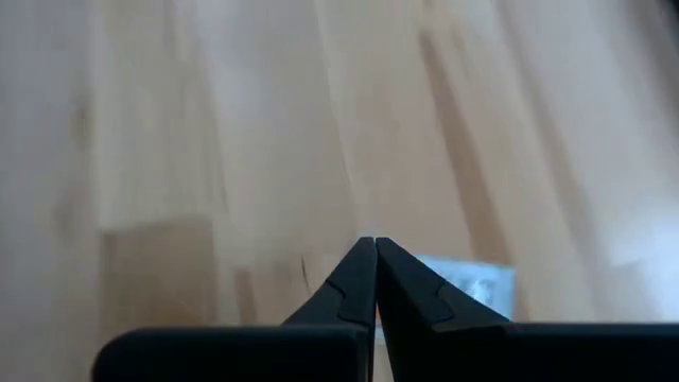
the spot at pixel (x=48, y=283) observed depth = 115 millimetres
camera depth of the spot at pixel (x=119, y=289) = 118 millimetres
Distance (the spot at pixel (x=119, y=289), the spot at pixel (x=306, y=62)) = 113 millimetres
